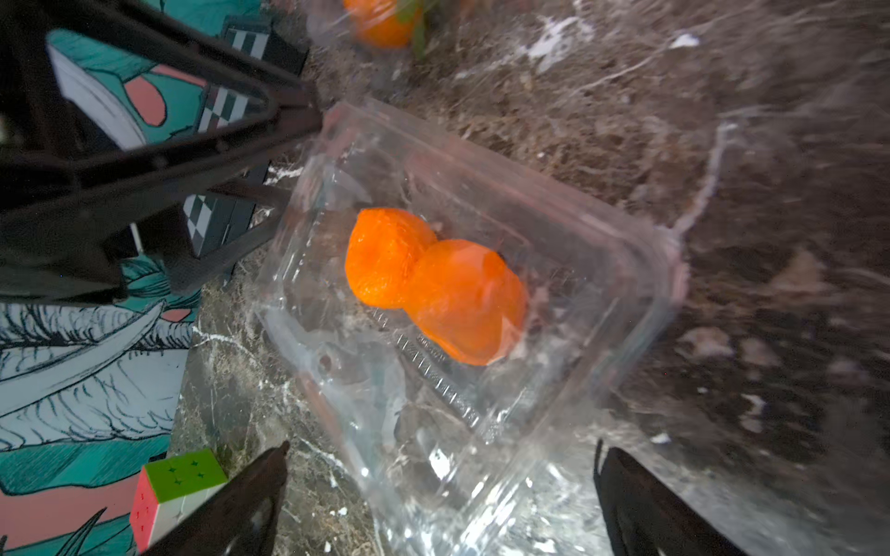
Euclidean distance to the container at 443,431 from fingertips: 9.2 centimeters
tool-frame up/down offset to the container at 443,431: 6.5 centimeters down
